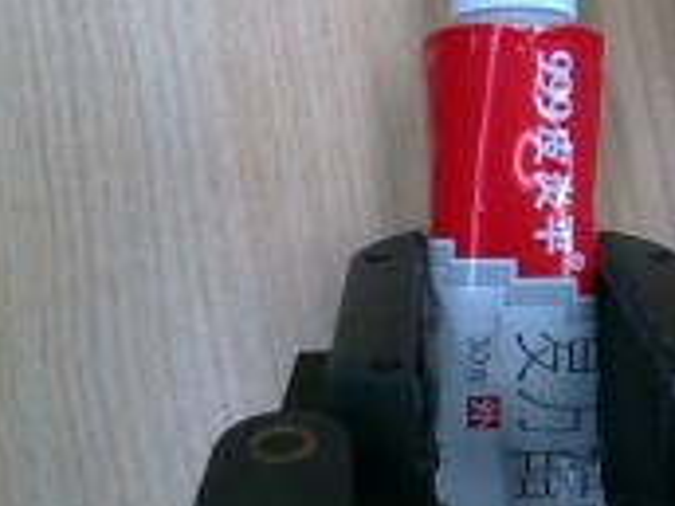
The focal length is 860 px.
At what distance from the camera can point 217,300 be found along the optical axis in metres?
0.11

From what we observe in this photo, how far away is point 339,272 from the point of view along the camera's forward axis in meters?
0.11

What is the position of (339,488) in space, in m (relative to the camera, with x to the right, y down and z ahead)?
(0.000, 0.017, 0.064)

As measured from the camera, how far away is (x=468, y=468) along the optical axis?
0.270ft

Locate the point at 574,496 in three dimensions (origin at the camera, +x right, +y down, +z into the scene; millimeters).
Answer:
(23, 24, 81)

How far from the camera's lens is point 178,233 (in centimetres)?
11.5

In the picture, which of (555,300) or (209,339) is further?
(209,339)

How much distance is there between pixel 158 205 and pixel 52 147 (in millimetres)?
16

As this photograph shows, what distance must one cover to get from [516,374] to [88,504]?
0.209ft

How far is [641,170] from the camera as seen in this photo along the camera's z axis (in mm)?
107

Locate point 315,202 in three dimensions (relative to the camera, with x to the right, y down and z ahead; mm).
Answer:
(-2, -7, 112)

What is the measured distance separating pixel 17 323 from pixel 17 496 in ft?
0.07

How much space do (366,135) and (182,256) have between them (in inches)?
1.14

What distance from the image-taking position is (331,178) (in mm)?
112

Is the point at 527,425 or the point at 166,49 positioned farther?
the point at 166,49

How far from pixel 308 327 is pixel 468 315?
0.03 metres

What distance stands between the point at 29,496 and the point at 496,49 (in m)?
0.08

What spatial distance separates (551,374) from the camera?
0.08 m

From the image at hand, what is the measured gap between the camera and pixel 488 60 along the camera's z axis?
0.265 ft

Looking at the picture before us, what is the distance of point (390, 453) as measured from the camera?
0.235 feet

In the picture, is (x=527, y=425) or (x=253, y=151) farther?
(x=253, y=151)
